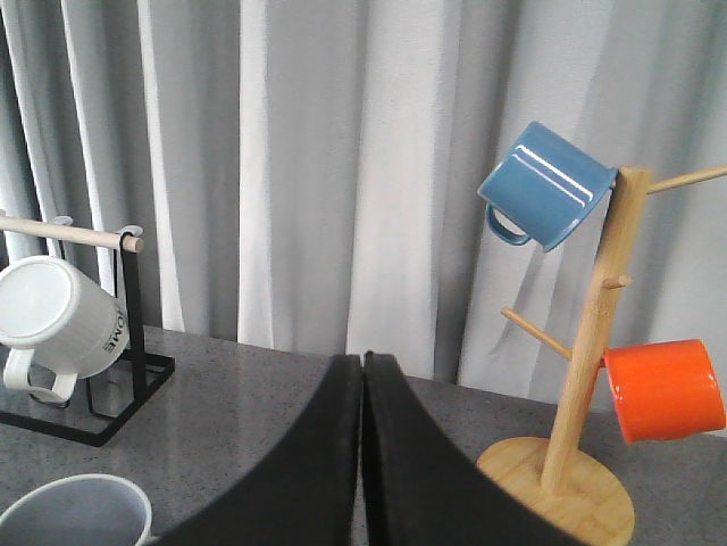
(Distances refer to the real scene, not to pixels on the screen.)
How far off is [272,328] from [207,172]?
197 mm

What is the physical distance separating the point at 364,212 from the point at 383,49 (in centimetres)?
16.3

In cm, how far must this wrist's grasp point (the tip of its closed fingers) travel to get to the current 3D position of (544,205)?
29.4

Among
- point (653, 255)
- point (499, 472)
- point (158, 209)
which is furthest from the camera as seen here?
point (158, 209)

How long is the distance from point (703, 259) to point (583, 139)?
16.4 cm

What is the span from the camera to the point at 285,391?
23.55 inches

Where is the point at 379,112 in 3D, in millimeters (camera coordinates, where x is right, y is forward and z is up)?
(20, 548, 144)

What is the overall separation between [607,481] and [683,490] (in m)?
0.077

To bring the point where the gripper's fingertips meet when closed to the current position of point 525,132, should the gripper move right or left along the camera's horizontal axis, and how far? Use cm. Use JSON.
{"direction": "right", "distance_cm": 11.1}

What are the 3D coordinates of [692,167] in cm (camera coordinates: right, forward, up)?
(30.8, 52.3, 8.5)

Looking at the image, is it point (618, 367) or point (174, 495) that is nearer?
point (618, 367)

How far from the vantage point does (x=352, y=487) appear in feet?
0.301

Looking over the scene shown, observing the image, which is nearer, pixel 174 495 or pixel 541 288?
pixel 174 495

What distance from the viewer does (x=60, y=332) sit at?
1.463 feet

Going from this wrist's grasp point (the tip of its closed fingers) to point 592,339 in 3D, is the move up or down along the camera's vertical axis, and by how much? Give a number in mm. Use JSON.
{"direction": "down", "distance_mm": 27}

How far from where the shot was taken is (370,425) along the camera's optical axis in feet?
0.309

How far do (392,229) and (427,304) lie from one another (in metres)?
0.091

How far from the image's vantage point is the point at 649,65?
496 millimetres

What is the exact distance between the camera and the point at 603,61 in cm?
47.7

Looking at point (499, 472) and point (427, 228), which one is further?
point (427, 228)

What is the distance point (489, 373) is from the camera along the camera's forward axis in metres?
0.621

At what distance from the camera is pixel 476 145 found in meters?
0.563

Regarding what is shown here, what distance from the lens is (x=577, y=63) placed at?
47.7cm

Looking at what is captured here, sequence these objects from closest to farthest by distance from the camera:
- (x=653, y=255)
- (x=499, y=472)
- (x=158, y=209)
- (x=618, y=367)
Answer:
(x=618, y=367)
(x=499, y=472)
(x=653, y=255)
(x=158, y=209)

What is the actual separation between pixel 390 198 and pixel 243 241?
17.7cm

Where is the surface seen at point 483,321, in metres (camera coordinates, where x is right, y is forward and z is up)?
(0.133, 0.603, -0.066)

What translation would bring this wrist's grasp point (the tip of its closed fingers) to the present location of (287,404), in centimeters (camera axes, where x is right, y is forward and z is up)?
(-7.7, 46.3, -11.7)
